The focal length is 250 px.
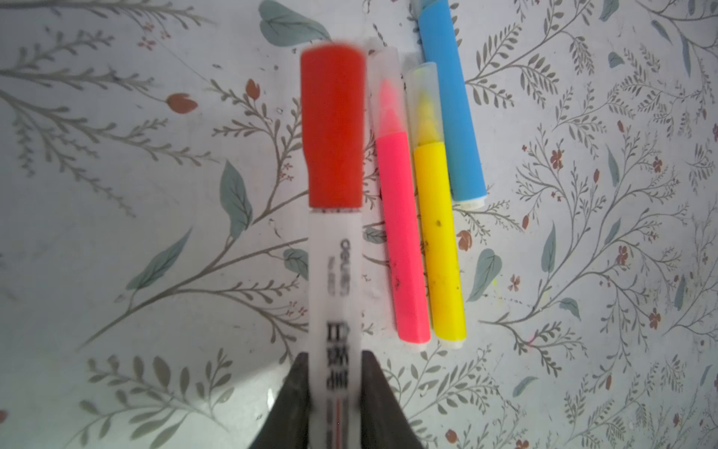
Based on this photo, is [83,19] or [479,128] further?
[479,128]

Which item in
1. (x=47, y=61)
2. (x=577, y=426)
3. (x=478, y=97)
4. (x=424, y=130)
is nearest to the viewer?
(x=47, y=61)

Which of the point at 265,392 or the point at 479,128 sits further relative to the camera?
the point at 479,128

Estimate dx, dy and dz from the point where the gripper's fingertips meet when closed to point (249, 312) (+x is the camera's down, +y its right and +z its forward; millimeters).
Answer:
(-15, -37, 13)

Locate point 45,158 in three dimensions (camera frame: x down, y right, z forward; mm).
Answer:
(-20, -98, 84)

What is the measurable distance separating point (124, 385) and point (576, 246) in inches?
10.62

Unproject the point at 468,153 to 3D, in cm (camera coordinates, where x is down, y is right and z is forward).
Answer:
(-3.4, 6.8, 13.1)

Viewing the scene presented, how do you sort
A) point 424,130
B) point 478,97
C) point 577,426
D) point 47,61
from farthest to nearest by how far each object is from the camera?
point 577,426, point 478,97, point 424,130, point 47,61

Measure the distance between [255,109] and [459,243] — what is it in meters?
0.125

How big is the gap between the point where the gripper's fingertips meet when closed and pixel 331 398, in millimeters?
31

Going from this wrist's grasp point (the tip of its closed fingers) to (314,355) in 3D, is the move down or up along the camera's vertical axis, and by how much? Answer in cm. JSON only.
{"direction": "up", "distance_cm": 1.9}

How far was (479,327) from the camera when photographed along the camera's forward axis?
15.1cm

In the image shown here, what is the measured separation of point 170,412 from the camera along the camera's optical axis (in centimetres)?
9.7

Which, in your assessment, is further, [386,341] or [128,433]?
[386,341]

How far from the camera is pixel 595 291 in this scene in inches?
7.49

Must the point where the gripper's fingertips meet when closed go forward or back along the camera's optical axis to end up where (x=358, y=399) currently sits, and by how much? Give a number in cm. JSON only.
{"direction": "back", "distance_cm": 2.7}

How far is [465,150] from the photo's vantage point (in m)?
0.131

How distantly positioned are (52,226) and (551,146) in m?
0.263

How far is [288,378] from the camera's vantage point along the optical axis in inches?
3.06

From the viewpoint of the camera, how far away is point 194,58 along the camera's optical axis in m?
0.099

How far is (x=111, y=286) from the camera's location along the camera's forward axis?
0.091 meters

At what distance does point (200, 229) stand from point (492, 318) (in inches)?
6.61

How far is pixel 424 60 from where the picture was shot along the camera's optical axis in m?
0.135

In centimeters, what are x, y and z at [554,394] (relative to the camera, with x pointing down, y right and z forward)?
(11.2, 15.2, 17.5)

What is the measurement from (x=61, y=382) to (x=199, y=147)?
9.0 cm

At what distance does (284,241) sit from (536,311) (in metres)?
0.173

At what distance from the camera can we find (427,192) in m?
0.127
